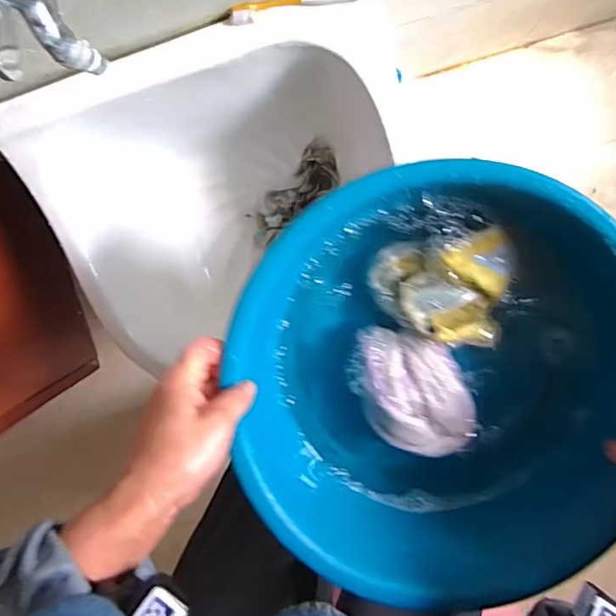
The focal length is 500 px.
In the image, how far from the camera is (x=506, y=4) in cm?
64.8

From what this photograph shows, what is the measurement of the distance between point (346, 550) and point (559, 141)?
952 mm

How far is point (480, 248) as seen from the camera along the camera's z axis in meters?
0.415

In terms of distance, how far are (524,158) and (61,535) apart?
1.049 metres

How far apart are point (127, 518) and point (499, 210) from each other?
34.3 centimetres

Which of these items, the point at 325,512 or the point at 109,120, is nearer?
the point at 325,512

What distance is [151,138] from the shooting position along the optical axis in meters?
0.687

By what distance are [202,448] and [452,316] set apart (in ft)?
0.774

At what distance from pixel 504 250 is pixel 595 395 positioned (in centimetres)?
14.8

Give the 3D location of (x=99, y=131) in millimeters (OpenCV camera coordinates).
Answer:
(-255, -222, 623)

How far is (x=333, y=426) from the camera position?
513 mm

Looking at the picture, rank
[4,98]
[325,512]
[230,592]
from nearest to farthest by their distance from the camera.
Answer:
[325,512]
[4,98]
[230,592]

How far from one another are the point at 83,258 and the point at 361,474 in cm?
39.7

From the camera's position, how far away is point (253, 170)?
2.672 ft

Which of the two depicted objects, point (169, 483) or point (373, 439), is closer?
point (169, 483)

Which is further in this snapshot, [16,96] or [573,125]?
[573,125]

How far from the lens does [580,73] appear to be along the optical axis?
38.11 inches

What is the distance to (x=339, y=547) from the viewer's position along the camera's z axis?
46.4 centimetres

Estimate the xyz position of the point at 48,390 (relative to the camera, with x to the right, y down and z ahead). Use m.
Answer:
(-0.370, 0.111, 0.785)

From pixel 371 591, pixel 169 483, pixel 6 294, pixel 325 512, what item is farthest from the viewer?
pixel 6 294

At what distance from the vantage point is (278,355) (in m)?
0.462

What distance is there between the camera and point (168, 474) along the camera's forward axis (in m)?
0.333

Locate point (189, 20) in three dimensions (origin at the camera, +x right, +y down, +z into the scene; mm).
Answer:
(-111, -275, 457)
